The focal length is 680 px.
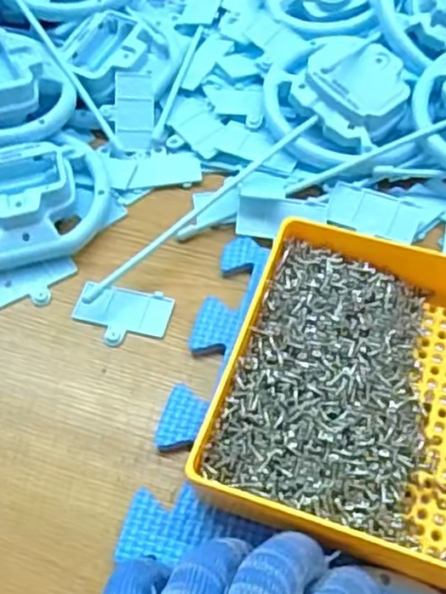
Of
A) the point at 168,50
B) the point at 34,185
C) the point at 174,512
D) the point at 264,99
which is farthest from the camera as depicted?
the point at 168,50

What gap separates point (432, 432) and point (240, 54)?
0.973ft

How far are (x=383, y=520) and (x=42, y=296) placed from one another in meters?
0.22

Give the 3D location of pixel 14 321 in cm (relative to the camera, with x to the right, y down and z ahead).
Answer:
(-11.6, 1.4, 37.1)

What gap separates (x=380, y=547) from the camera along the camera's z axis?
26.7 centimetres

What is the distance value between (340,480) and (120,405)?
0.390ft

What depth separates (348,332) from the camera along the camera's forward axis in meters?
0.33

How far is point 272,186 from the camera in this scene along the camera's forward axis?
0.40m

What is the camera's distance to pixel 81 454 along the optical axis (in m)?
0.33

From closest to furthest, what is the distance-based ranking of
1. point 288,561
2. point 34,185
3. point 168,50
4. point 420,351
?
point 288,561 → point 420,351 → point 34,185 → point 168,50

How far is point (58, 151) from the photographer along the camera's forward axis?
1.336 ft

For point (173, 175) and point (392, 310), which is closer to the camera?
point (392, 310)

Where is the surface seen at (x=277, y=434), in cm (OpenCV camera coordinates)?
(2.3, 5.9, 29.0)

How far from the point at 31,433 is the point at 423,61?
12.93 inches

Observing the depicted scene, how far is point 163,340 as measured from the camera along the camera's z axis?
364 millimetres

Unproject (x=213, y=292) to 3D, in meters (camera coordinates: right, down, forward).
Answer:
(-0.006, -0.002, 0.378)

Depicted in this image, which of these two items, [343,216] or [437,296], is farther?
[343,216]

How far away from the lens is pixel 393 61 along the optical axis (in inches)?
16.94

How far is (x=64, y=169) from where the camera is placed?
1.301 feet

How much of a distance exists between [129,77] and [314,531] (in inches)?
12.74

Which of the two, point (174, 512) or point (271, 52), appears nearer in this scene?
point (174, 512)

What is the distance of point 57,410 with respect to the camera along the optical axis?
13.31 inches

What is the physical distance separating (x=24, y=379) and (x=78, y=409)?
0.118 feet
